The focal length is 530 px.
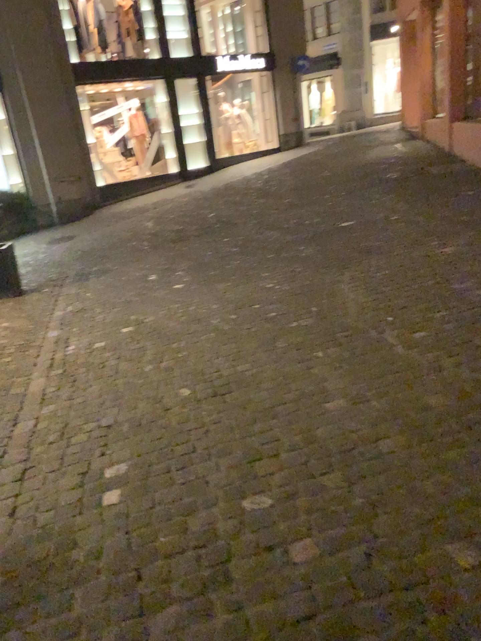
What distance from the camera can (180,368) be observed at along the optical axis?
11.2 ft

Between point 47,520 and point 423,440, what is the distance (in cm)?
156

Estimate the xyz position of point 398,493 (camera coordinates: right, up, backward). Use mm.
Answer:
(570, -645, -1915)

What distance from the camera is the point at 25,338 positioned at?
4.67 metres

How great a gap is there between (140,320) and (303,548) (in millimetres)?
3031

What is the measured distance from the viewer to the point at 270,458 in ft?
7.42

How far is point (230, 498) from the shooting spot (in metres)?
2.06

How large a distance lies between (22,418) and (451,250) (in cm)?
361

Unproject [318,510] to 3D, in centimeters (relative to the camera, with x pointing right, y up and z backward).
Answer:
(28, -71, -191)

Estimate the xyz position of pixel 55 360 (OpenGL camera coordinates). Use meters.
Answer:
(-1.38, -0.35, -4.00)

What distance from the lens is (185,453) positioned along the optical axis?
2424mm

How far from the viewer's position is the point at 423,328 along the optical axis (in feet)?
10.5

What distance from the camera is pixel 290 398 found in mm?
2727

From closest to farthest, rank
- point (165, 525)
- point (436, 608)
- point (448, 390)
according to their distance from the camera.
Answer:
point (436, 608) → point (165, 525) → point (448, 390)

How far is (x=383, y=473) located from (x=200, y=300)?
289cm

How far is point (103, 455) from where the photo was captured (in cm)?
255

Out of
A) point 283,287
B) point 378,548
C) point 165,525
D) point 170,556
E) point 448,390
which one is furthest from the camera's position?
point 283,287

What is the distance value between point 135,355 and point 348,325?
149 cm

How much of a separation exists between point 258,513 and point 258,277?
318 cm

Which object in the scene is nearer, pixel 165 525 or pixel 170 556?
pixel 170 556

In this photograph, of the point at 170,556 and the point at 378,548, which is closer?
the point at 378,548

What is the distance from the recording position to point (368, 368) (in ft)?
9.37
